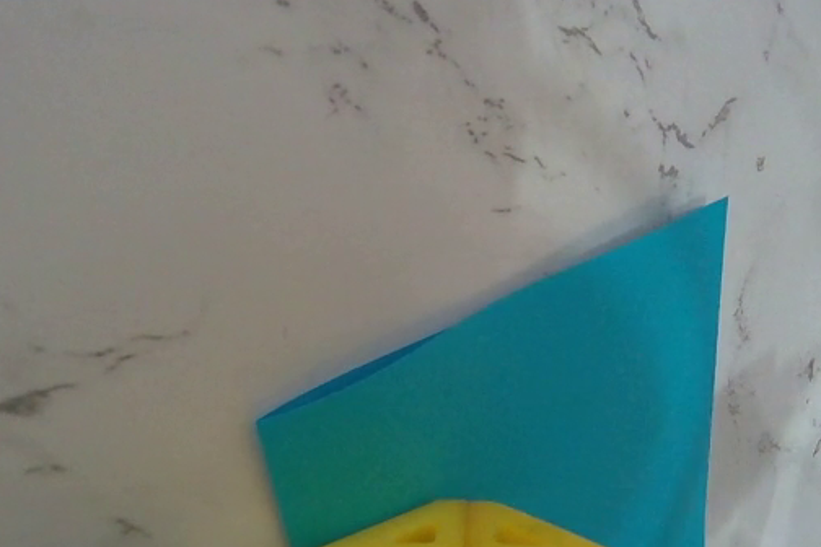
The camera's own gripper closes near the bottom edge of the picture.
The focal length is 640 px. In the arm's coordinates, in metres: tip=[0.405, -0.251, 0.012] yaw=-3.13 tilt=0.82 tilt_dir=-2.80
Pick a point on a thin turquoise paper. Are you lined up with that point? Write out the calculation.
Thin turquoise paper: pixel (556, 406)
Where the gripper would land if lowered straight down: (460, 533)
Offset right in the image ≈ 0.018 m
Offset up in the image ≈ 0.016 m
Image right, in the arm's axes = (cos(yaw), sin(yaw)) = (cos(-3.13), sin(-3.13)) = (-1.000, -0.012)
Image up, in the arm's axes = (-sin(yaw), cos(yaw)) = (0.012, -1.000)
Move = offset right × image right + offset up × image up = 0.018 × (-1.000, -0.012) + 0.016 × (0.012, -1.000) = (-0.018, -0.016) m
Target = tip + move = (0.405, -0.251) + (-0.018, -0.016) = (0.387, -0.267) m
Length of the move = √((-0.018)² + (-0.016)²) = 0.024 m
Lined up (within 0.02 m)? 0.024 ≥ 0.02, so no
